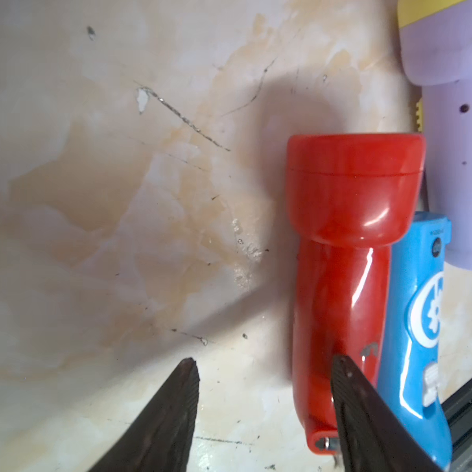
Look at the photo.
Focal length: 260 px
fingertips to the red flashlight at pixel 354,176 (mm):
72
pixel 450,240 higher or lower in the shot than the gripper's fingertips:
higher
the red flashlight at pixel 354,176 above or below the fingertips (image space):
above
